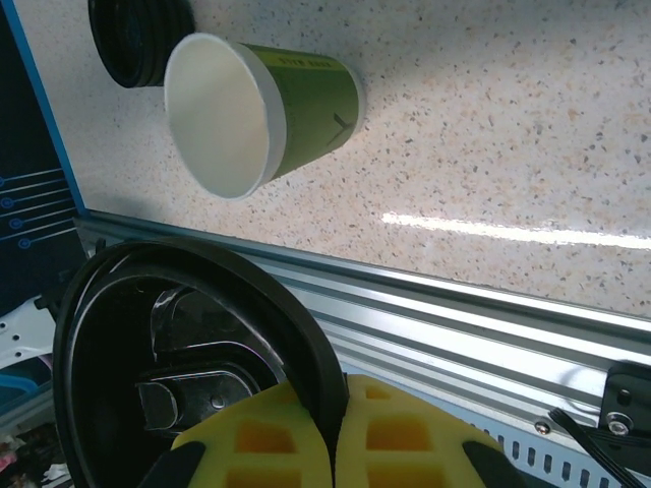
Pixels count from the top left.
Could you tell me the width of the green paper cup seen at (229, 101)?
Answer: 0.081 metres
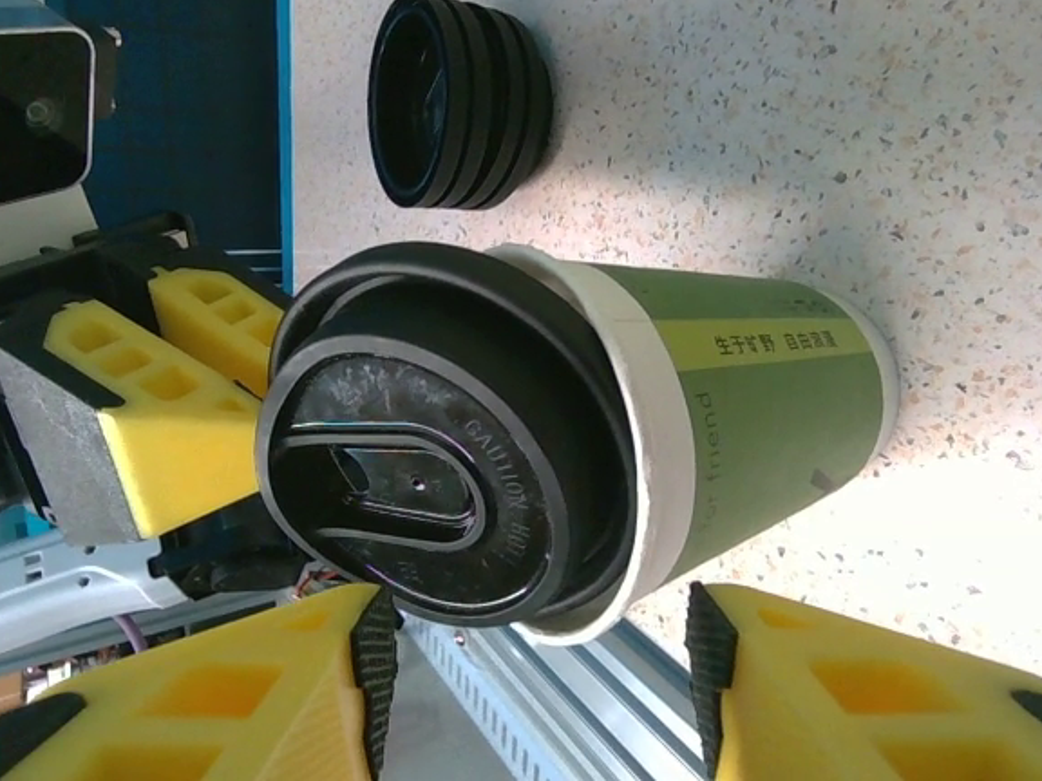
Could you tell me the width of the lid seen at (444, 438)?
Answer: 0.071 metres
